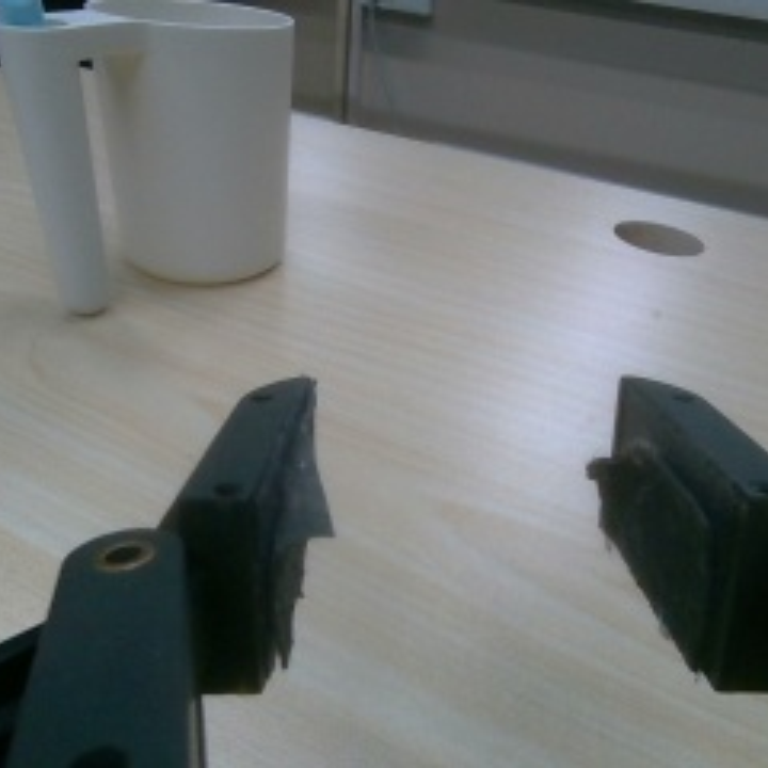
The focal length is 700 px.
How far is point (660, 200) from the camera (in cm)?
44.5
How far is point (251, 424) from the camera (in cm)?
8.6
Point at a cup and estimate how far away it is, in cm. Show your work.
Pixel: (193, 59)
Edge pixels: (24, 156), (286, 156)
Size in pixels = 286 - 24 = 262 px
Real size ≈ 9.4 cm
Distance from the camera = focal length × real size / size in pixels = 700 × 9.4 / 262 = 25.1 cm
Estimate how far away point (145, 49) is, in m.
0.228
